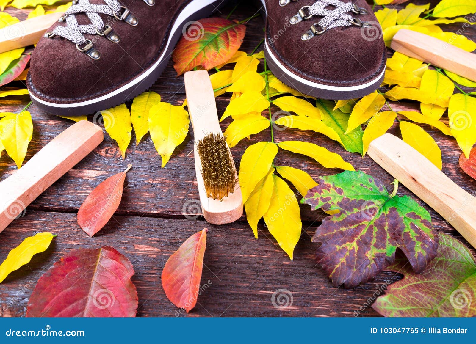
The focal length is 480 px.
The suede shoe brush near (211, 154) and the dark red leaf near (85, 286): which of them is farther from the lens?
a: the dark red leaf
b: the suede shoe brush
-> b: the suede shoe brush
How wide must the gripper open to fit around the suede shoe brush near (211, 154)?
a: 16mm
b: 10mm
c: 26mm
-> c: 26mm
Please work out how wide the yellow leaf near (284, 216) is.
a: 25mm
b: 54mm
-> a: 25mm
